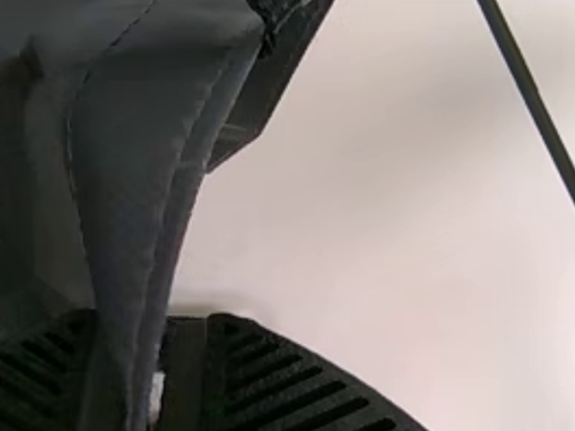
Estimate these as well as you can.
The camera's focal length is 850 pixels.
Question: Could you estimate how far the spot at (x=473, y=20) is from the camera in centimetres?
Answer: 56.9

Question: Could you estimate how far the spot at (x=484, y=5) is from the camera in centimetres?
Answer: 58.4

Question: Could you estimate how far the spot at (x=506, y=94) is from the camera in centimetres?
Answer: 56.5

